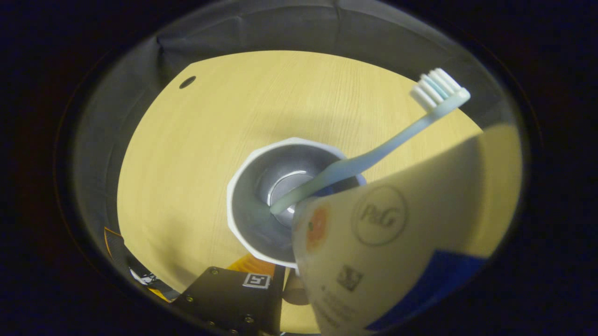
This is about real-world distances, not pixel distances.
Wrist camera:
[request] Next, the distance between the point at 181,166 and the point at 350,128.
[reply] 321 mm
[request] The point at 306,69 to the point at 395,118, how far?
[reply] 231 mm
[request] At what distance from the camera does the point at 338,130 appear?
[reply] 229 mm
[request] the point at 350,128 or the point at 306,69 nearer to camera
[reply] the point at 350,128
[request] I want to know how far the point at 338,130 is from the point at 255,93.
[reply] 184 mm
